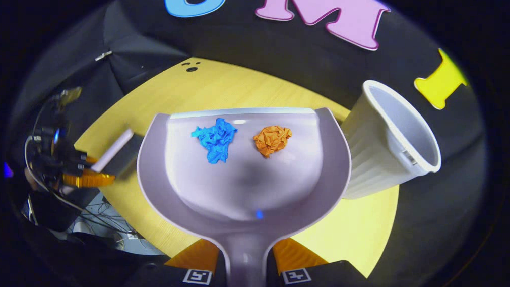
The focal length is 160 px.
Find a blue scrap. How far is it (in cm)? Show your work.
Location: (215, 136)
Endpoints: (205, 148), (235, 128)
Size in the image = √((235 − 205)² + (148 − 128)²) = 36 px
Actual size ≈ 3.8 cm
Depth = focal length × actual size ÷ size in the image = 160 × 3.8 ÷ 36 = 16.9 cm
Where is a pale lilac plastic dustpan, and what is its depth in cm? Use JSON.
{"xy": [242, 202], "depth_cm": 14.1}
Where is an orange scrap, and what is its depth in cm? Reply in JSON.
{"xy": [269, 145], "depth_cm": 15.4}
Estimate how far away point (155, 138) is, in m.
0.149
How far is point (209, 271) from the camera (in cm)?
6.2
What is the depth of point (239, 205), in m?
0.139
